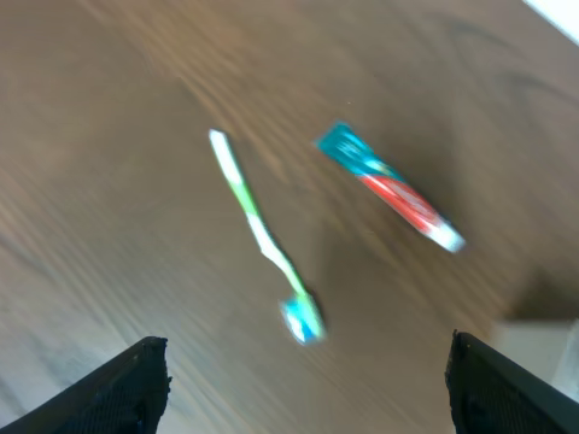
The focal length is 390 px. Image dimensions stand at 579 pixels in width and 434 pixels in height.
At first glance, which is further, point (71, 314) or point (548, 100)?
point (548, 100)

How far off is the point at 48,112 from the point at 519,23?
18.69 inches

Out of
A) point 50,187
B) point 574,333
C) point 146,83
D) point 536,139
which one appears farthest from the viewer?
point 536,139

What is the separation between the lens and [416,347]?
31.8cm

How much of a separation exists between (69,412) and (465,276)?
13.21 inches

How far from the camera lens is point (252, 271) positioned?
31.8 centimetres

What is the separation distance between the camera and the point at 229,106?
1.155 feet

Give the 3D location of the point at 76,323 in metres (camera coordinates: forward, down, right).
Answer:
(0.293, 0.079, -0.158)

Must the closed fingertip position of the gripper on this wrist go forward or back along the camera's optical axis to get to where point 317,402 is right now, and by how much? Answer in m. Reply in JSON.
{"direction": "forward", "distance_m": 0.204}

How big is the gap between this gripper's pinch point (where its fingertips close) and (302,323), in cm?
21.9

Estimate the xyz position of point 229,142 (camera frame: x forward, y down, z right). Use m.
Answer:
(0.343, -0.065, -0.052)

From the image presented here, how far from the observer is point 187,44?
0.362 m

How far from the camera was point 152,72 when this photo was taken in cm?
35.1

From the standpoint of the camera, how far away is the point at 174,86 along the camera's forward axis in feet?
1.150

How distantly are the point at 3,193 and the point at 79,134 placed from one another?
73 mm

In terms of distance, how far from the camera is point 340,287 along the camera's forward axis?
0.323 metres

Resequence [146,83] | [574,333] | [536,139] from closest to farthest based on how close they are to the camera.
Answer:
[574,333]
[146,83]
[536,139]

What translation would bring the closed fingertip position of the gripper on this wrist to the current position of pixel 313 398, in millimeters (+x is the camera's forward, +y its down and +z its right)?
(204, 106, 17)

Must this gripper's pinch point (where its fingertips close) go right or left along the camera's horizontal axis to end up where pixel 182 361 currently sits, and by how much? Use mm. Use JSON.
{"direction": "left", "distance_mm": 81}

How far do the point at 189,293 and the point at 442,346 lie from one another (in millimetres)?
210

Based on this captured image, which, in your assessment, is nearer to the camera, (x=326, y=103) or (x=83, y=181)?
(x=83, y=181)

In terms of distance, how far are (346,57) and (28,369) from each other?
373 mm

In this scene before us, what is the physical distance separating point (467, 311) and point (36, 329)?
0.340 metres

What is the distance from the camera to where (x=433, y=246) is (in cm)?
34.2

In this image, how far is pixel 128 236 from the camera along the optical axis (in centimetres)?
31.3

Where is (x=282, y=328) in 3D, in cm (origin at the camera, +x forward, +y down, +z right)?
(31.0, 8.8, -0.5)

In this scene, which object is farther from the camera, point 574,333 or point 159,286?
point 159,286
